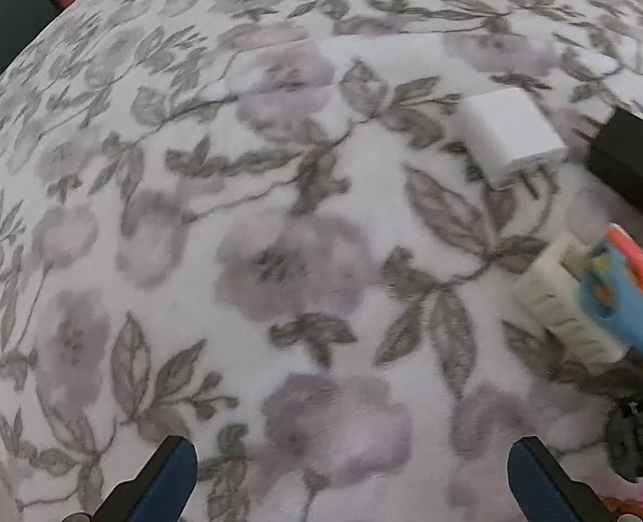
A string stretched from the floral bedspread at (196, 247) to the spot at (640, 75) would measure 30.6 cm.
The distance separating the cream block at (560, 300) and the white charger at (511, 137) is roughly 7.8 cm.
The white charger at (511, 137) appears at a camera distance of 16.2 cm.
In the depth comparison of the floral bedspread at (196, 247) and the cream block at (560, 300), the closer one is the cream block.
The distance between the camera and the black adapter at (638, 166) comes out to 14.4 cm.
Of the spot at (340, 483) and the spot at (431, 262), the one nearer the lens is the spot at (340, 483).
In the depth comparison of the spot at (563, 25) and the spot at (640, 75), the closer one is the spot at (640, 75).
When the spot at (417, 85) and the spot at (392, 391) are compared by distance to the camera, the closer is the spot at (392, 391).
